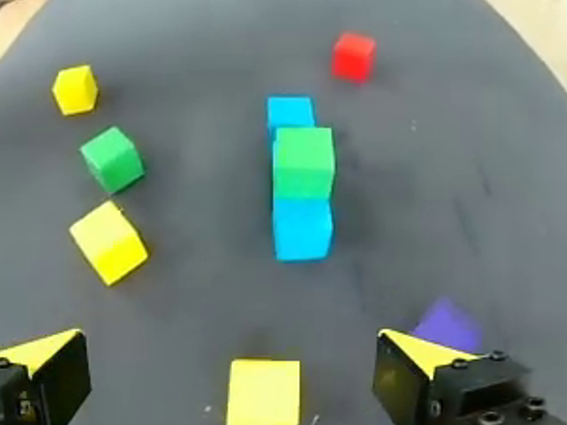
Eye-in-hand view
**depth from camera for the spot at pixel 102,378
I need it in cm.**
Approximately 18.7 centimeters.

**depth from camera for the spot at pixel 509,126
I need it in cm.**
Approximately 31.3 centimeters.

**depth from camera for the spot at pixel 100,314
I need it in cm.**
Approximately 20.8 centimeters.

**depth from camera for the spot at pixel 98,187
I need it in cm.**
Approximately 26.5 centimeters.

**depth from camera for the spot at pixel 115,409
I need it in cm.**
Approximately 17.7 centimeters.

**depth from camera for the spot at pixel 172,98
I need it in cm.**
Approximately 32.3 centimeters.

